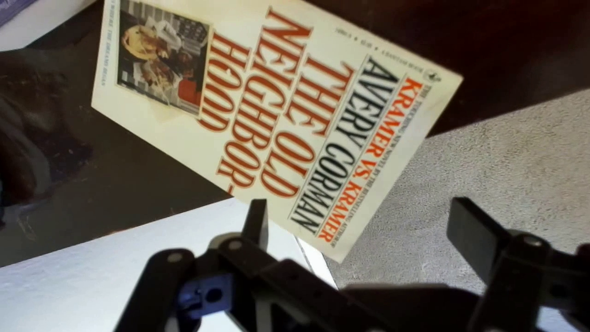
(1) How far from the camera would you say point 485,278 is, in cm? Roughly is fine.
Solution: Looks like 13cm.
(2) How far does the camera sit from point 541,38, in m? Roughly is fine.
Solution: It's about 0.13m away.
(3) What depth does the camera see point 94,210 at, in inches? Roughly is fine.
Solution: Looks like 11in.
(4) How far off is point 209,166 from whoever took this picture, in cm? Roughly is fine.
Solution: 19cm or so.
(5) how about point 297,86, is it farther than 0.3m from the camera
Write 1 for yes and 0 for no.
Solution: 0
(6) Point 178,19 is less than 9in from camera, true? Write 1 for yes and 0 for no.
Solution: 1
